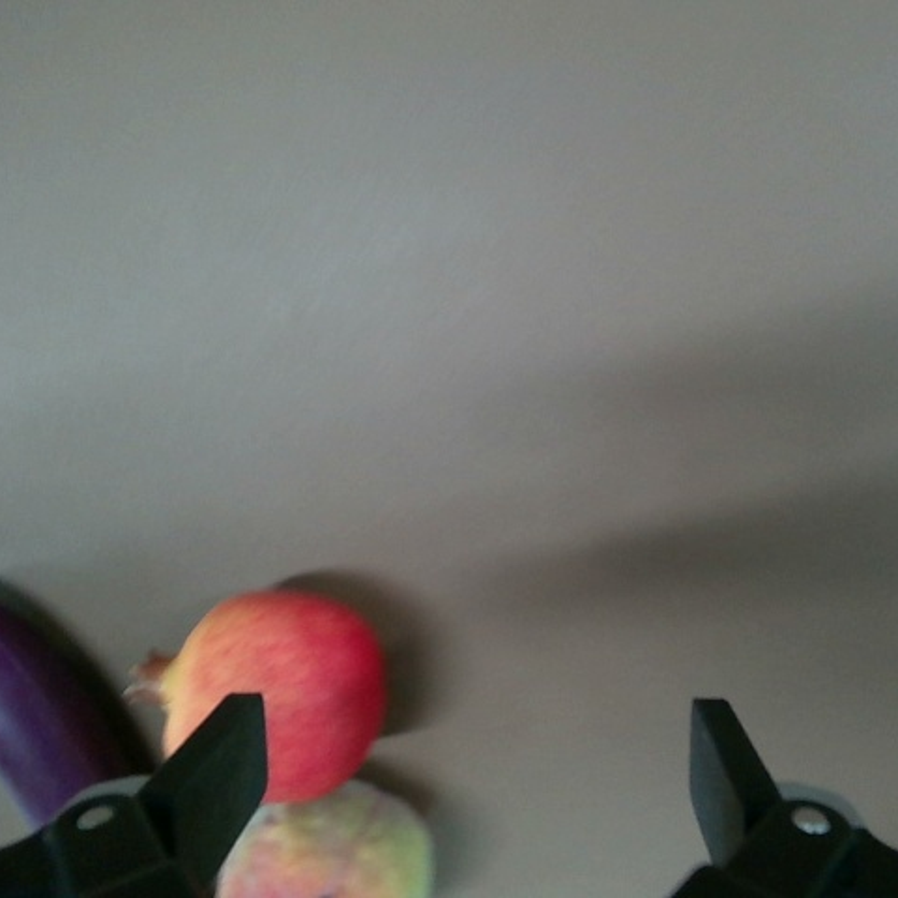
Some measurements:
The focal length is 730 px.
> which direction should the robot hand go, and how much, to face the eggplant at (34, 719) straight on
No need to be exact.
19cm left, then 6cm down
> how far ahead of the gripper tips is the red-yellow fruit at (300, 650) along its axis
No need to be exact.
8cm
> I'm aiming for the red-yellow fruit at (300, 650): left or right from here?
left
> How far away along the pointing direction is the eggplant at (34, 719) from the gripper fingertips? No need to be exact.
12cm
